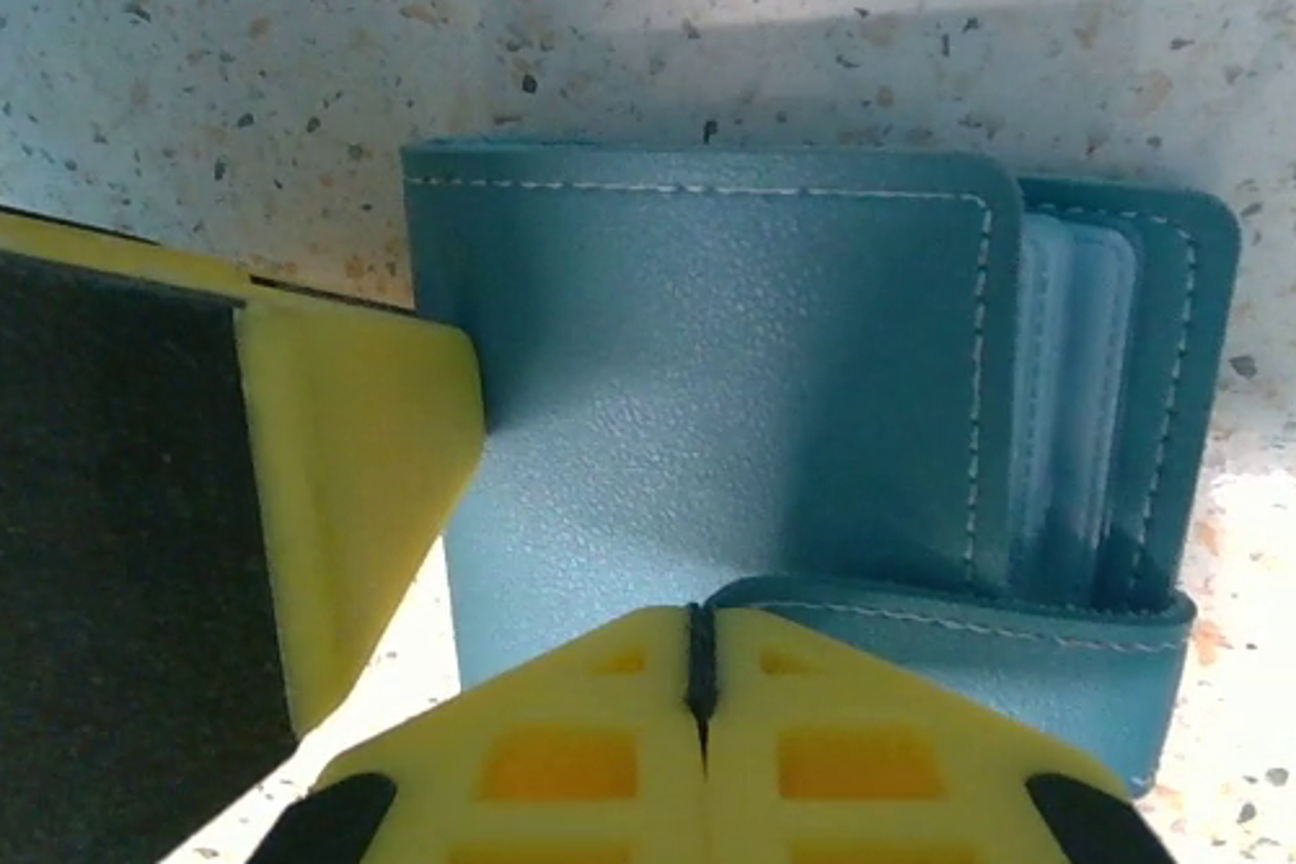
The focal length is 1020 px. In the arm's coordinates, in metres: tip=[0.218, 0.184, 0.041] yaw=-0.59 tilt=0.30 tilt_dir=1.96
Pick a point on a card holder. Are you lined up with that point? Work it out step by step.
Card holder: pixel (885, 394)
Going straight down, the gripper lands at: (749, 556)
Error right in the image ≈ 0.013 m
Error up in the image ≈ 0.020 m
Image right, in the arm's axes = (cos(yaw), sin(yaw)) = (cos(-0.59), sin(-0.59)) = (0.831, -0.556)
Image up, in the arm's axes = (-sin(yaw), cos(yaw)) = (0.556, 0.831)
Move = error right * image right + error up * image up = 0.013 * (0.831, -0.556) + 0.020 * (0.556, 0.831) = (0.022, 0.009) m
New position = tip + move = (0.218, 0.184) + (0.022, 0.009) = (0.240, 0.193) m
Distance to move = sqrt(0.022^2 + 0.009^2) = 0.024 m
Lined up (within 0.02 m)? 0.024 >= 0.02, so no
